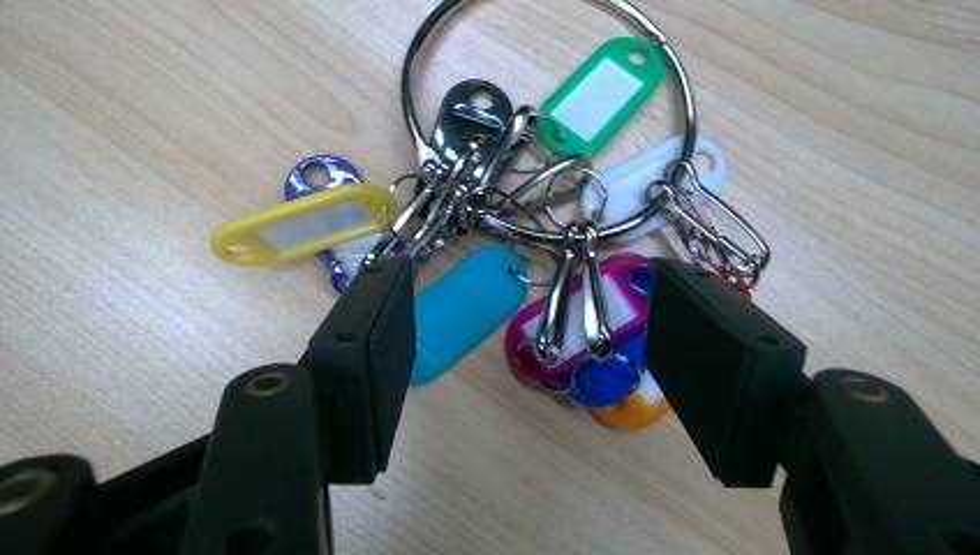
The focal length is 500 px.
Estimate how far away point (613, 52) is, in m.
0.15
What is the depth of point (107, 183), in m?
0.14
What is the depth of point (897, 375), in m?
0.15
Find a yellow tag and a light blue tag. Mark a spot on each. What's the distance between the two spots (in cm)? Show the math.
Yellow tag: pixel (303, 227), depth: about 12.4 cm
Light blue tag: pixel (463, 311), depth: about 14.0 cm
Offset across the image: about 4.4 cm
Depth offset = 14.0 - 12.4 = 1.6 cm
Total distance = sqrt(offset across the image^2 + depth offset^2) = sqrt(4.4^2 + 1.6^2) = 4.7 cm
